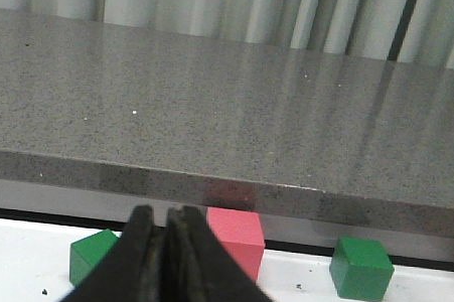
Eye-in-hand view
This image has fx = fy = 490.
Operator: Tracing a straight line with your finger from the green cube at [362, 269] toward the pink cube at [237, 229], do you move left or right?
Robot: left
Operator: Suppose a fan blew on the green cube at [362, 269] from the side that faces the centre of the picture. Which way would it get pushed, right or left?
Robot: right
